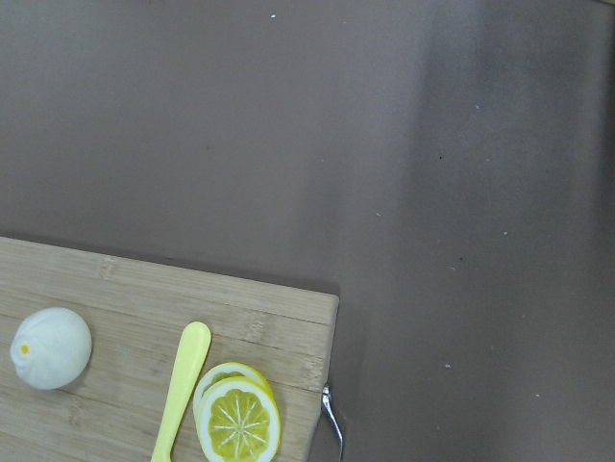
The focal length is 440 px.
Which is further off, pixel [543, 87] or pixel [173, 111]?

pixel [173, 111]

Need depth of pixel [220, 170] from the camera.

36 centimetres

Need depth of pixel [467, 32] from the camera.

33 centimetres

